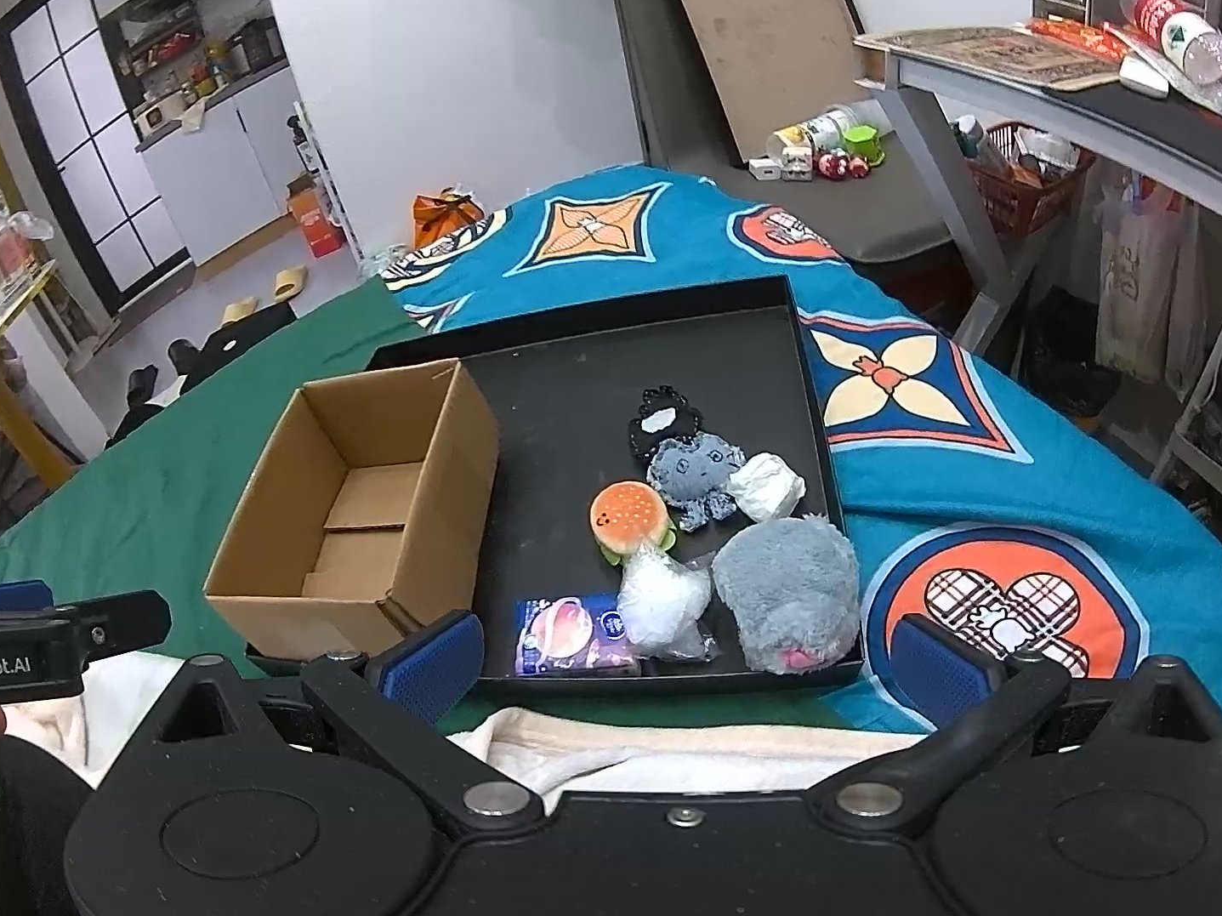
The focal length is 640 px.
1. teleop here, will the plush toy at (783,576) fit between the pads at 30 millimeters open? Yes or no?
no
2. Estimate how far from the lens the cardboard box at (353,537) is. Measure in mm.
approximately 433 millimeters
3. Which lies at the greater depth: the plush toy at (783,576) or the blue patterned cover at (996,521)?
the blue patterned cover
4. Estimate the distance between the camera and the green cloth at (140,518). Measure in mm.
approximately 528 millimeters
